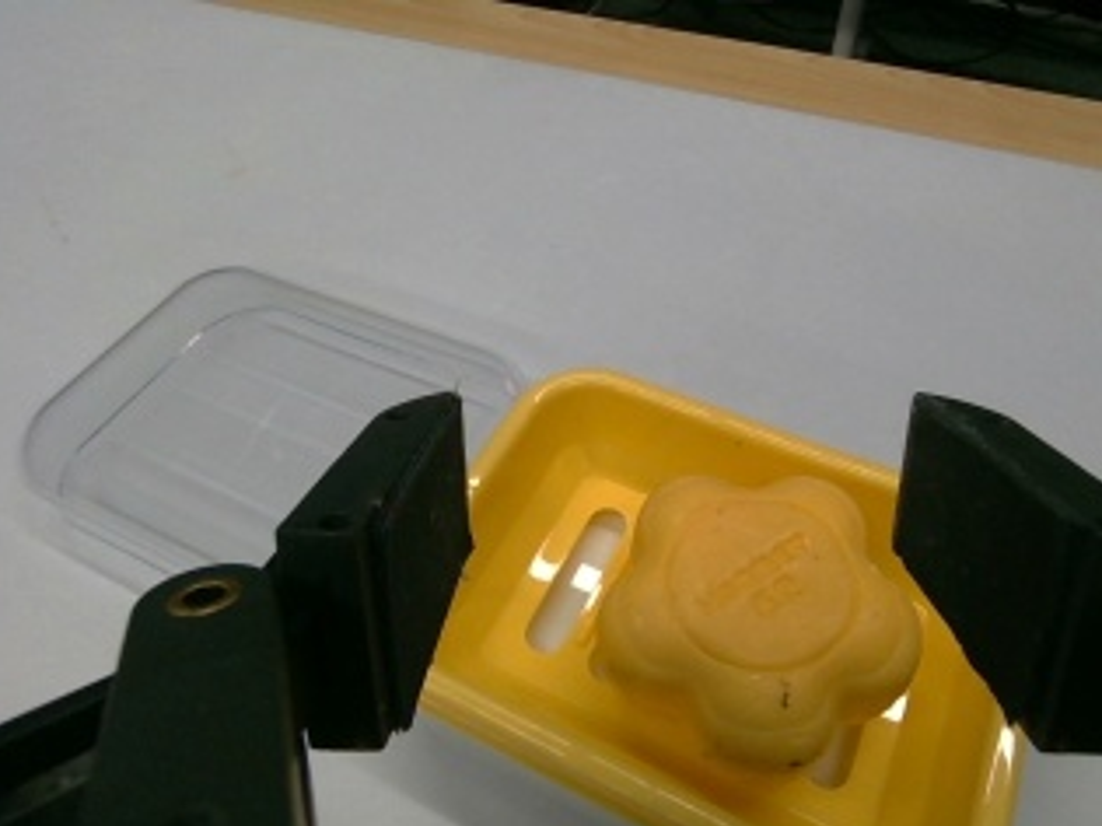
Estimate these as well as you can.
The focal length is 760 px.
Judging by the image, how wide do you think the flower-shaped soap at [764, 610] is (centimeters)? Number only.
6.1

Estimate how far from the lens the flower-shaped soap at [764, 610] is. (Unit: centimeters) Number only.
14.7

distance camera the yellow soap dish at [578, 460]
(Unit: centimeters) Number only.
20.7

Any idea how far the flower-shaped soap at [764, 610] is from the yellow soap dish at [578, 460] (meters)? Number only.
0.076

